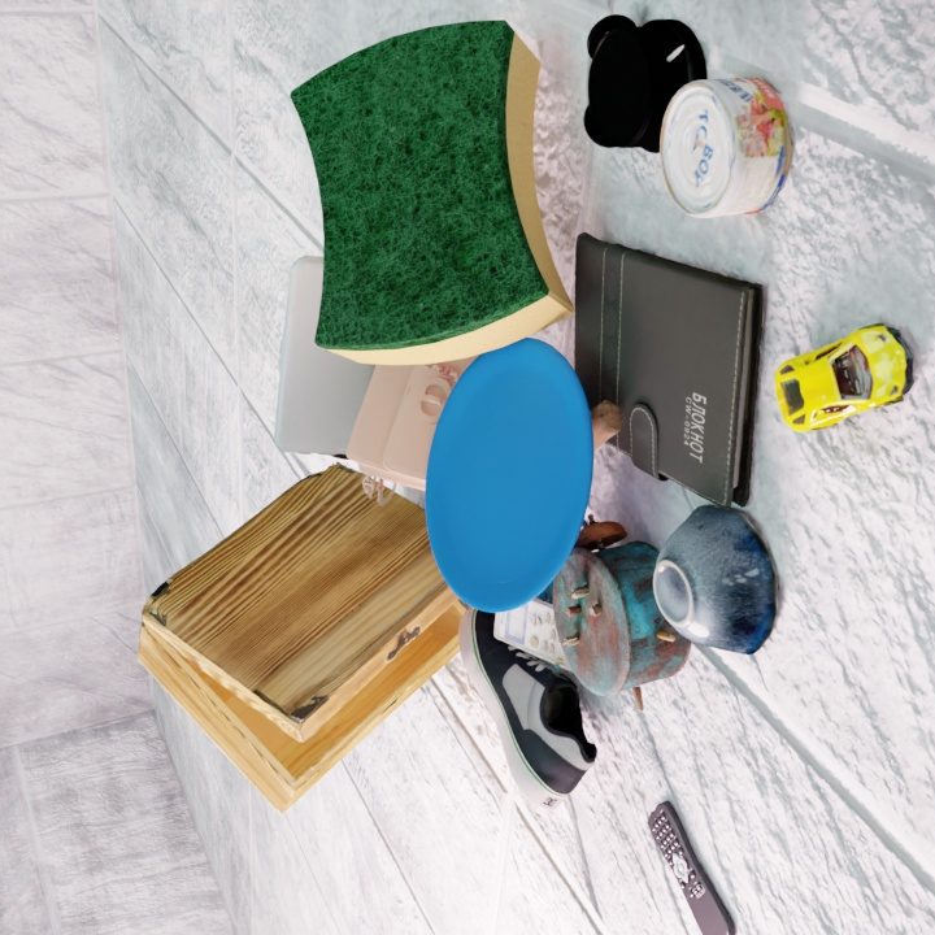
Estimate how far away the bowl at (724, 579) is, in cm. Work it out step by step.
Endpoints: (717, 505), (718, 649)
Physical size ≈ 10.3 cm
Size in pixels = √((718 - 717)² + (649 - 505)²) = 144 px
Focal length ≈ 1190 px
Depth = focal length × physical size / size in pixels = 1190 × 10.3 / 144 = 85.1 cm
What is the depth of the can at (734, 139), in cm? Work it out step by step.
Endpoints: (726, 78), (726, 216)
Physical size ≈ 8.8 cm
Size in pixels = 216 - 78 = 138 px
Depth = focal length × physical size / size in pixels = 1190 × 8.8 / 138 = 75.9 cm
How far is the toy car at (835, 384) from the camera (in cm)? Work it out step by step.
Endpoints: (778, 402), (912, 353)
Physical size ≈ 8.5 cm
Size in pixels = √((912 - 778)² + (402 - 353)²) = 143 px
Depth = focal length × physical size / size in pixels = 1190 × 8.5 / 143 = 70.7 cm
